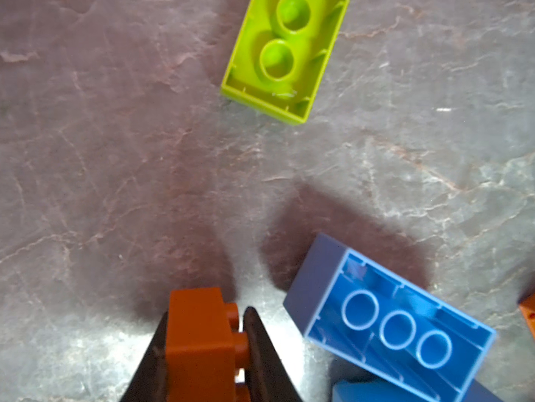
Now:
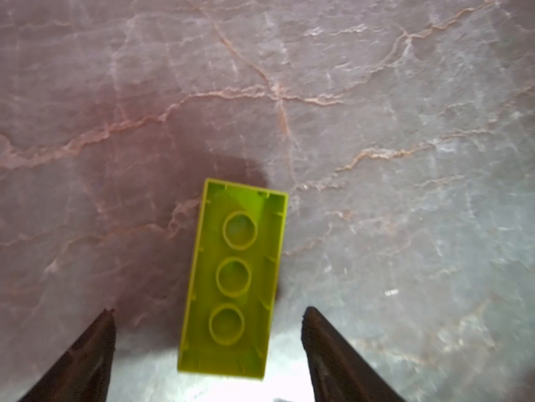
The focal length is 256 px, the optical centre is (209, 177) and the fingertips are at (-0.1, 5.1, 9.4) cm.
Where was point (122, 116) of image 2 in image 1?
out of view
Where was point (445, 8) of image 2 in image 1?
out of view
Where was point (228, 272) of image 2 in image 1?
[289, 8]
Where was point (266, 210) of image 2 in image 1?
out of view
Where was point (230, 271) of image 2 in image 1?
[292, 7]
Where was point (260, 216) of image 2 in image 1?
out of view
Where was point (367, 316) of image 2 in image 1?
[413, 126]
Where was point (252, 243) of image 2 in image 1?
out of view
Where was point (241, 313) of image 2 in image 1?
[294, 54]
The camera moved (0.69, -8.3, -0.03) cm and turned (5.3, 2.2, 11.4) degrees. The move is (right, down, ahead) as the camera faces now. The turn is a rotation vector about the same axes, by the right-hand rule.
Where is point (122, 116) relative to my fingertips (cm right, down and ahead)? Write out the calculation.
In image 1: out of view, so can't triangulate
Depth ≈ 10.3 cm
Right of the camera ≈ -3.5 cm
Down from the camera ≈ -2.3 cm
From the fingertips = (right, down, depth) − fingertips = (-3.5, -2.3, 10.3) − (-0.1, 5.1, 9.4) = (-3.4, -7.4, 0.9) cm
Between the fingers? no
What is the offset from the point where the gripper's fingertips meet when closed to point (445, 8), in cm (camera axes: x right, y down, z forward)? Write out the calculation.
In image 1: out of view, so can't triangulate
Depth ≈ 12.3 cm
Right of the camera ≈ 11.4 cm
Down from the camera ≈ -7.6 cm
From the fingertips = (right, down, depth) − fingertips = (11.4, -7.6, 12.3) − (-0.1, 5.1, 9.4) = (11.5, -12.7, 2.9) cm
Between the fingers? no
